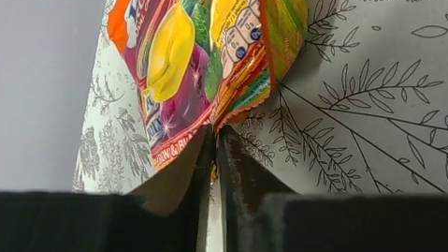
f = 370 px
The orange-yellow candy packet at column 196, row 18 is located 4.7cm from the end effector's fingertips.
